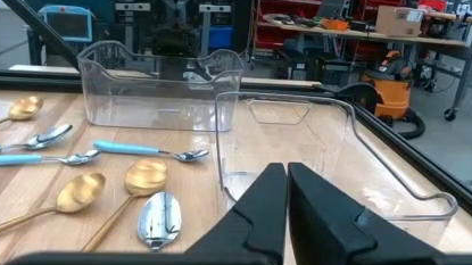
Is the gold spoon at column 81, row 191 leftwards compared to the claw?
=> Yep.
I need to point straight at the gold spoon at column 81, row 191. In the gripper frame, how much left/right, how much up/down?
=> 18.4 cm left, 15.3 cm down.
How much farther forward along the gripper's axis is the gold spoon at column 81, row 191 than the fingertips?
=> Roughly 22.5 cm.
